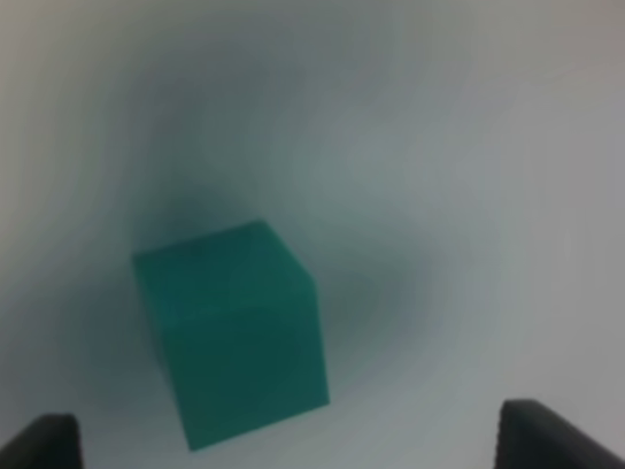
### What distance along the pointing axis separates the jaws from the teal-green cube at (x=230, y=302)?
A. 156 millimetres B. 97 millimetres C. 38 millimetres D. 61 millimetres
D

